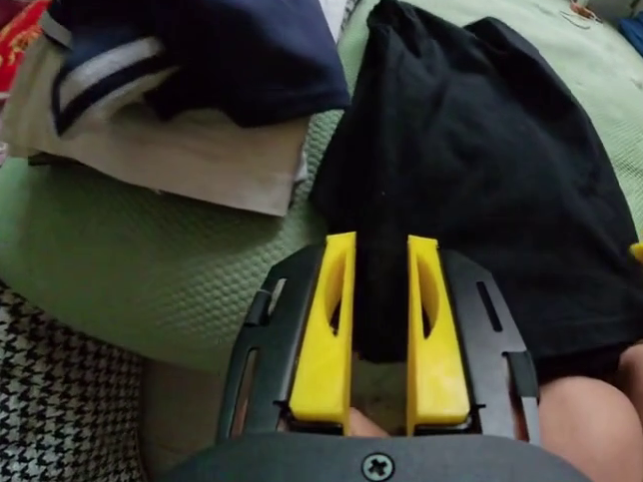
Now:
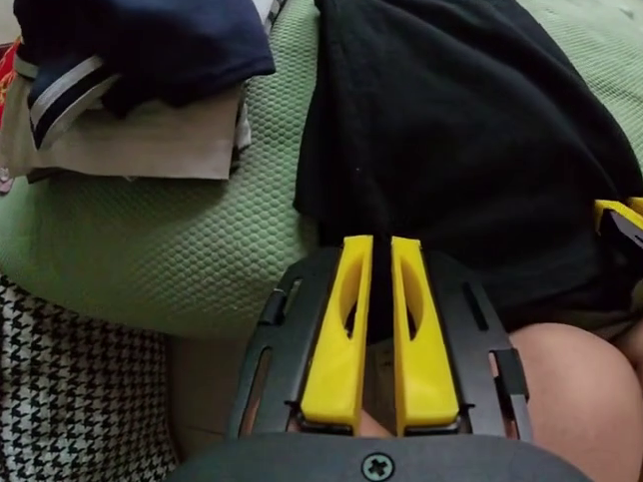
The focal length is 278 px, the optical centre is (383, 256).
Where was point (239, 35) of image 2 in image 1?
[321, 60]
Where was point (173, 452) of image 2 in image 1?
[141, 470]
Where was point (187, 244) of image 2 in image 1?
[228, 282]
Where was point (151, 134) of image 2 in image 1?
[202, 148]
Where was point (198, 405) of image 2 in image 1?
[172, 425]
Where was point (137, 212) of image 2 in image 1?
[164, 232]
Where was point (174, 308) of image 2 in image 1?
[200, 348]
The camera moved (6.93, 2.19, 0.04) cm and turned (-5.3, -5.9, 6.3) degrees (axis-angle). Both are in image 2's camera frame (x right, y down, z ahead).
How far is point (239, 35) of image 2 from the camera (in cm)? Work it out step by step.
Match in image 1: (321, 60)
Lens distortion: too large to triangulate
Estimated depth ≈ 16.0 cm
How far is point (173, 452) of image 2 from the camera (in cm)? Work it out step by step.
Match in image 1: (141, 470)
Lens distortion: too large to triangulate
Estimated depth ≈ 47.3 cm
